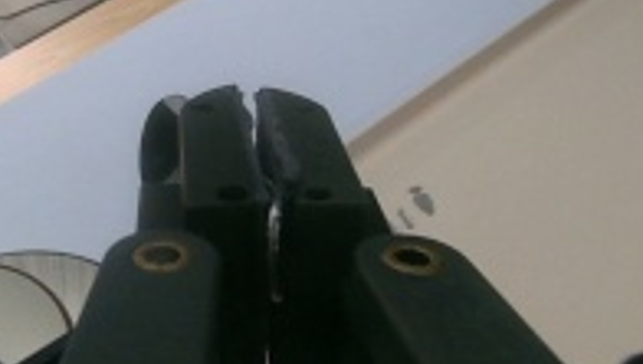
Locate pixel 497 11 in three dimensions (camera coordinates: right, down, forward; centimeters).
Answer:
(10.6, -10.7, 46.5)

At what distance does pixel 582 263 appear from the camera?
317 millimetres

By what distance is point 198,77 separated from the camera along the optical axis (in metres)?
0.46

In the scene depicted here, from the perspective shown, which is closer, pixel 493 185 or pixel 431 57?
pixel 493 185

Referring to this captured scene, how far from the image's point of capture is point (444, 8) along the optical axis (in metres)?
0.48

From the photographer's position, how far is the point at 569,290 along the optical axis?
308 mm

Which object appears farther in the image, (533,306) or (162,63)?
(162,63)

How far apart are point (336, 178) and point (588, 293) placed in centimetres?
23.9

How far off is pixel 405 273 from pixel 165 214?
33mm

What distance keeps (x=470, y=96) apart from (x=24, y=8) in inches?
81.06

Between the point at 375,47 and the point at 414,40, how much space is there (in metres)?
0.02

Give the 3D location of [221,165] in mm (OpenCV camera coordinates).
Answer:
(-14, -2, 96)

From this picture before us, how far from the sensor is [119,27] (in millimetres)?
570

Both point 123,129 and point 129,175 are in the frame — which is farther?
point 123,129

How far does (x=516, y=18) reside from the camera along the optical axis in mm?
458

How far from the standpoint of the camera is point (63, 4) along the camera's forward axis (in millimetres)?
2093

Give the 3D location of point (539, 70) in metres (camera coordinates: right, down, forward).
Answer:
(0.116, -0.061, 0.412)

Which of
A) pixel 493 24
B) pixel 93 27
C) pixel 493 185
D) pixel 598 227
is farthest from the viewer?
pixel 93 27

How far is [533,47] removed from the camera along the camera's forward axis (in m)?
0.43

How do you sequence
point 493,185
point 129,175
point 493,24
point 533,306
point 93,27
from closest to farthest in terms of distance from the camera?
1. point 533,306
2. point 493,185
3. point 129,175
4. point 493,24
5. point 93,27

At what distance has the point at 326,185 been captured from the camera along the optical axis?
9.3 centimetres

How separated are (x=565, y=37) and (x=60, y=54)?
0.37m

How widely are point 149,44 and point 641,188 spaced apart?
0.33 m
